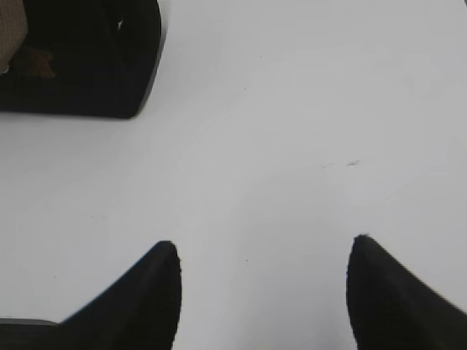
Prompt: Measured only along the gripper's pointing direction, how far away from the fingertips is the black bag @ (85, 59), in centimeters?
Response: About 30.4 centimeters.

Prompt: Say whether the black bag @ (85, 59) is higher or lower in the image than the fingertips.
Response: Higher.

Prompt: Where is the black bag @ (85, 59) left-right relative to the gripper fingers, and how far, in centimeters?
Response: 16.2 centimeters left.

